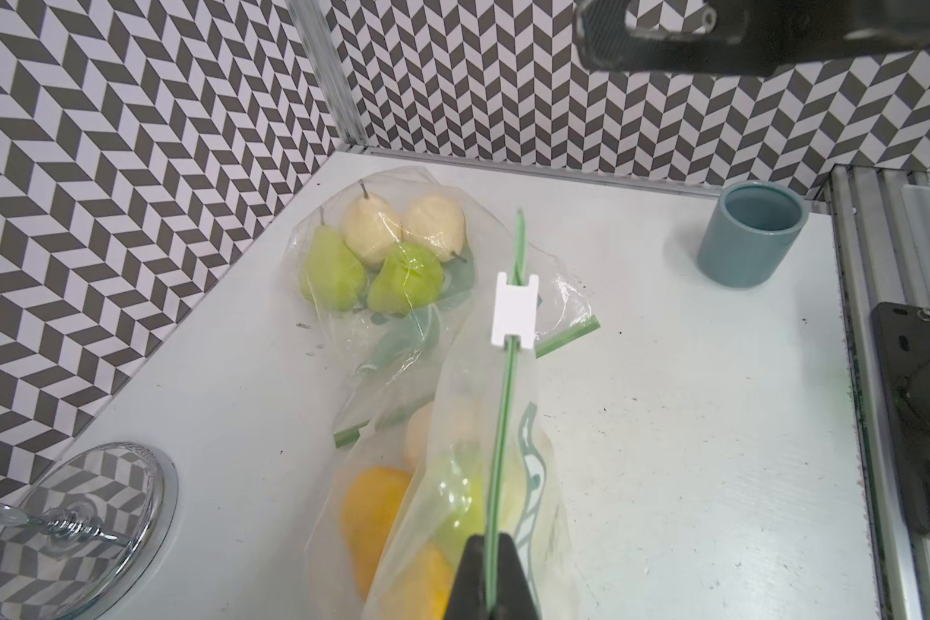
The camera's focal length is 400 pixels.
Give your best guess for how wide the green pear seen at [408, 282] is. Round it.
Answer: ~0.06 m
What is the true 3D distance from the blue-grey cup seen at [733, 253] to the green zip strip seen at [492, 572]? Round it.
Answer: ~0.41 m
Which would the camera see as farther away: the blue-grey cup or the green zip strip seen at [492, 572]?
Answer: the blue-grey cup
